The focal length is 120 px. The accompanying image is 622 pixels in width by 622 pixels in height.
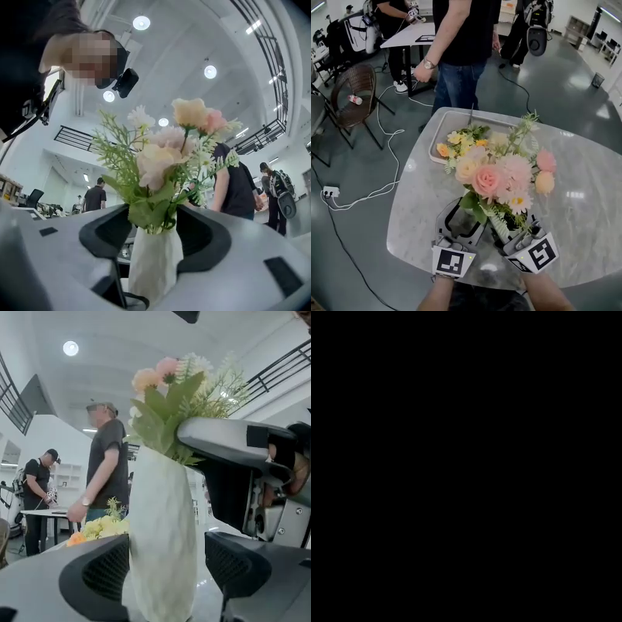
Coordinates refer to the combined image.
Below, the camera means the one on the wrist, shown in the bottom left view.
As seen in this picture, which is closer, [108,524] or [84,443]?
[108,524]

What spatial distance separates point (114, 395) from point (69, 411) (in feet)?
9.487

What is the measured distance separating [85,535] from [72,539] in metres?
0.029

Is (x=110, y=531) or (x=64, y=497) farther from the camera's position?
(x=64, y=497)

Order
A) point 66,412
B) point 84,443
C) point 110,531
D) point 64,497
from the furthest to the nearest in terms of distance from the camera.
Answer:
point 66,412
point 84,443
point 64,497
point 110,531

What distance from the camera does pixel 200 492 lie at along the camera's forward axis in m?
3.415

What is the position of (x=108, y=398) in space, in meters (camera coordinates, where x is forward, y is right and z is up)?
(5.367, -2.404, 3.401)

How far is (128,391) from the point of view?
16.568 feet

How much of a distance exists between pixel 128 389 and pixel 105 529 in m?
6.152

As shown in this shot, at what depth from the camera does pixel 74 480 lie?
2.920 metres

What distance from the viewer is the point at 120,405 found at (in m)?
5.780

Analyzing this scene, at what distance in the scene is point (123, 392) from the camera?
5114 millimetres

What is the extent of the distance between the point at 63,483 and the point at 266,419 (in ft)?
16.798

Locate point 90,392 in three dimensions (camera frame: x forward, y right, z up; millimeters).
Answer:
(4878, -3115, 3559)

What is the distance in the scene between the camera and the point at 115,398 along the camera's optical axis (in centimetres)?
540.4

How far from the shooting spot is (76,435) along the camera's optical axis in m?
3.272

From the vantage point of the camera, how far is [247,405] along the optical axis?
2214mm

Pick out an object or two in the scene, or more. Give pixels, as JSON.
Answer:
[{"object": "vase", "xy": [161, 544]}]
